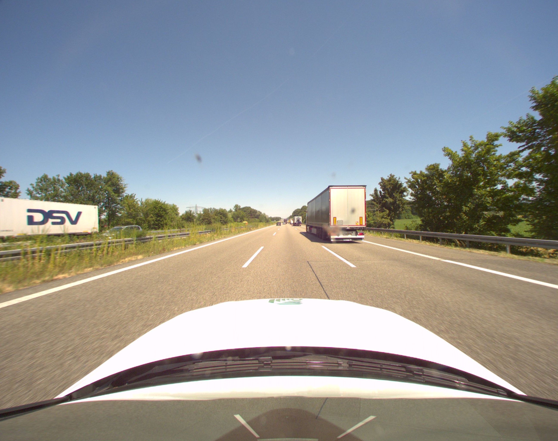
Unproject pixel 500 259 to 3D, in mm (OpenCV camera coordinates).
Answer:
(8657, 1564, 8298)

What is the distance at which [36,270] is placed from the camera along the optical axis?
20.2 ft

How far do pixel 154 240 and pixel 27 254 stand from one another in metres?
5.95

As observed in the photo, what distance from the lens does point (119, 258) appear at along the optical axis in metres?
8.67

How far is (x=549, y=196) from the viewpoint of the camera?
10.2 m

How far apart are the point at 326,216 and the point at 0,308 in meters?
14.5

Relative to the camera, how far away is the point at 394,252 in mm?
10512

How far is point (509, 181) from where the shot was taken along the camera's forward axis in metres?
15.3

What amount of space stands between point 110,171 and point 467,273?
45.6 m

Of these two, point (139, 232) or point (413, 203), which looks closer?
point (139, 232)

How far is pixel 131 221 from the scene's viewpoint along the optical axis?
40.4 meters

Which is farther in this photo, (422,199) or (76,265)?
(422,199)

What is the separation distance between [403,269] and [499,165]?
15056mm

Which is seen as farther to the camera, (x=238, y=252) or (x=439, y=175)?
(x=439, y=175)

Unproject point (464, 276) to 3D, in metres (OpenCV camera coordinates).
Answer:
(5.02, 1.56, 5.77)

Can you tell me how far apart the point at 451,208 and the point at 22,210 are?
33.7 metres

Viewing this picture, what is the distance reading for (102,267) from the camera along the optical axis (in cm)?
740

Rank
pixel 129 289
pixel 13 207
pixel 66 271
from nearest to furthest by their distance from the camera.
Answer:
pixel 129 289
pixel 66 271
pixel 13 207

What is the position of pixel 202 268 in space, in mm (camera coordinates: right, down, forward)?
(-2738, 1653, 7134)

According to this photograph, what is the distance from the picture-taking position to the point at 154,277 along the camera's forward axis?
5.95m

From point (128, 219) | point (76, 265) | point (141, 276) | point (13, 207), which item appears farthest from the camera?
point (128, 219)

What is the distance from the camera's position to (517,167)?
14.0 meters

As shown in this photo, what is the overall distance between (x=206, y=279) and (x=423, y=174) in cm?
2001
